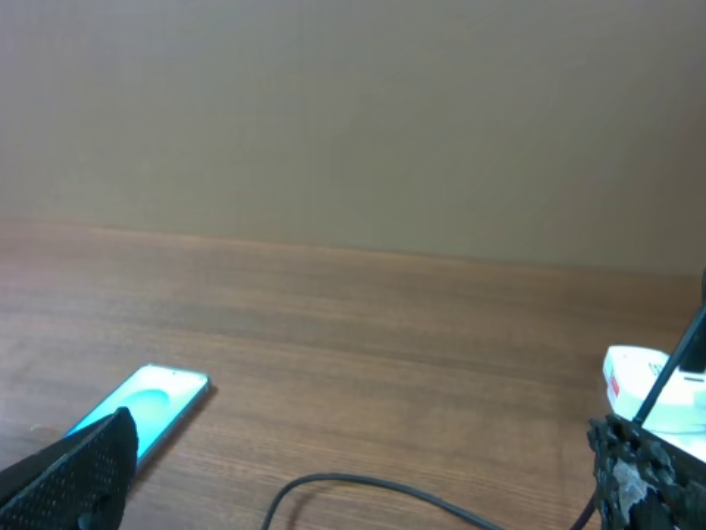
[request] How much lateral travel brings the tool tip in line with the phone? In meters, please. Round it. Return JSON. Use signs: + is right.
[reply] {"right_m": -0.16}
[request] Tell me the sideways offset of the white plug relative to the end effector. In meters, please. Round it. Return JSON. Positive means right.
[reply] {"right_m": 0.21}
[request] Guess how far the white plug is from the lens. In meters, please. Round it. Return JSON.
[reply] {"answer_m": 0.30}
